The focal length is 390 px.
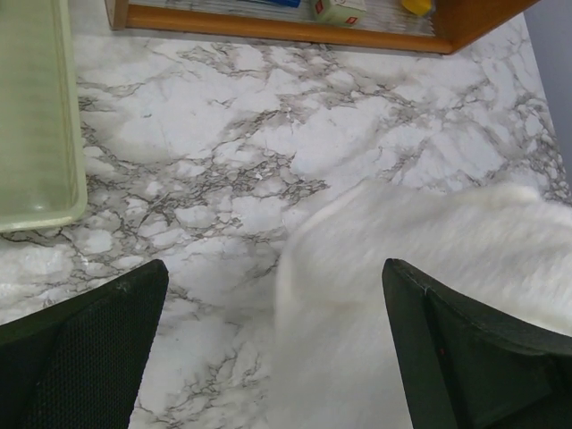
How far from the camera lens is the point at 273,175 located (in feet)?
1.426

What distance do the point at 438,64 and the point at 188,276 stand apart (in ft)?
1.633

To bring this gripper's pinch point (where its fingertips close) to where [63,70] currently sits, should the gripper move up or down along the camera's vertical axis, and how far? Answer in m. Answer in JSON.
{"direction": "up", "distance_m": 0.129}

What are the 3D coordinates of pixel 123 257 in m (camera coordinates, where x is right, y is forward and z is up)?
(-0.146, 0.350, -0.039)

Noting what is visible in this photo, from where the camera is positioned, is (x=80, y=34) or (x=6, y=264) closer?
(x=6, y=264)

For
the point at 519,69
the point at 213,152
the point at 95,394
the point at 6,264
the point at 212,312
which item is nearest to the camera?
the point at 95,394

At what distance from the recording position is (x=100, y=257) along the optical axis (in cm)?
34.1

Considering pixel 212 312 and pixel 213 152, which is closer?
pixel 212 312

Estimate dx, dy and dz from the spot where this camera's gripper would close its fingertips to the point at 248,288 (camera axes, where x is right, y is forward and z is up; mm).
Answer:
(-35, 250, -56)

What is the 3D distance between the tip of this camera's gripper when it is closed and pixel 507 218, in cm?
18.0

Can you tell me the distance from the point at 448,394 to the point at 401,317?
3.8 cm

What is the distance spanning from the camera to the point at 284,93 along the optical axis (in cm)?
45.9

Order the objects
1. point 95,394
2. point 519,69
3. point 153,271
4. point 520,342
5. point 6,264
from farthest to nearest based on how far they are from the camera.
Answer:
point 519,69 > point 6,264 > point 153,271 > point 95,394 > point 520,342

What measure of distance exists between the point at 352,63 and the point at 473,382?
503 millimetres

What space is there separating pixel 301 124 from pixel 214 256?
190mm

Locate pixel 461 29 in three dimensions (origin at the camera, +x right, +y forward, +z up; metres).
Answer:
(0.259, 0.567, 0.273)

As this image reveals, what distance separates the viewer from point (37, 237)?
1.058 feet

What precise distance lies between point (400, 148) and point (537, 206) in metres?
0.296

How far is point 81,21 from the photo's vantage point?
0.367 meters

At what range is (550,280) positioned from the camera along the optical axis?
209 millimetres

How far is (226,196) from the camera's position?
0.404 metres

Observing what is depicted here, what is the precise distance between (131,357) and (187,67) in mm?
358

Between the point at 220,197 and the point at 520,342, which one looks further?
the point at 220,197

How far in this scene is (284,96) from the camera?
0.458m

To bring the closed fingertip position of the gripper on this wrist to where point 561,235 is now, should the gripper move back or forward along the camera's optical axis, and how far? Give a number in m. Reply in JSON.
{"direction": "forward", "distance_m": 0.080}

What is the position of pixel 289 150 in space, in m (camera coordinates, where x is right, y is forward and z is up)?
(0.004, 0.449, 0.074)

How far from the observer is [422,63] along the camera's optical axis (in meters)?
0.584
